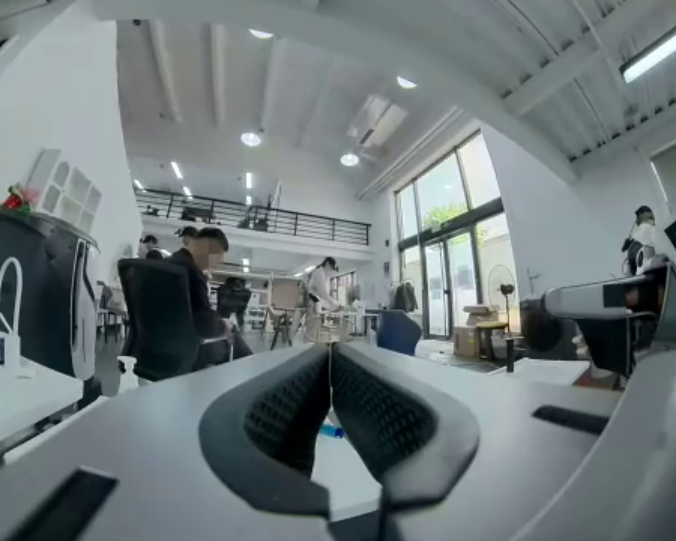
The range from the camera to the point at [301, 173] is 7.04 m.
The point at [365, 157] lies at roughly 6.46 m from the camera.
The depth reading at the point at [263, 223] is 6.73 m.
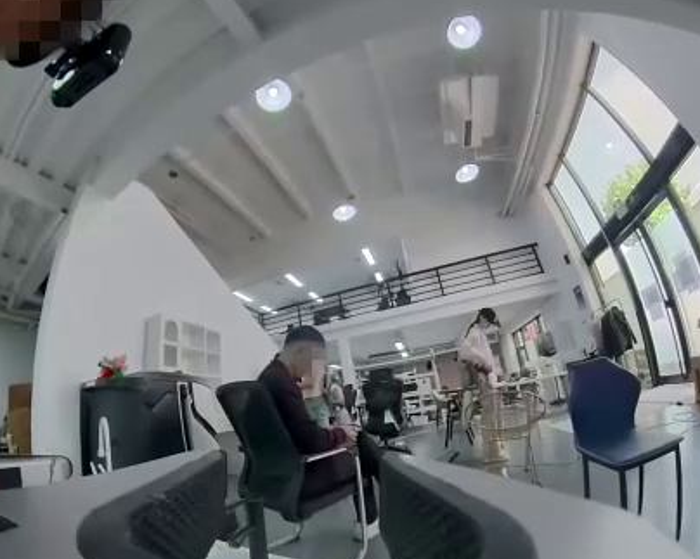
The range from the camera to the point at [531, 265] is 6.18 m.
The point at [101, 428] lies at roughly 0.65 m from the camera.
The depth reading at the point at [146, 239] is 2.54 m.
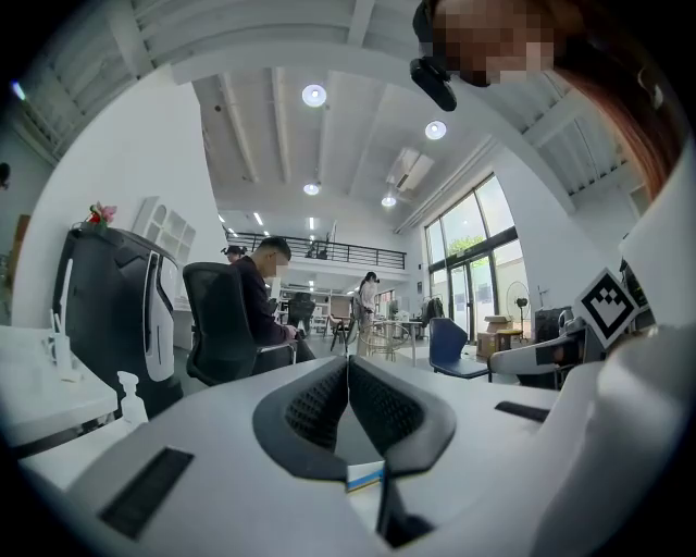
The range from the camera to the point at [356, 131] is 4.22 m.
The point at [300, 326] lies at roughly 2.99 m from the camera.
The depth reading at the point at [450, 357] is 1.30 m.
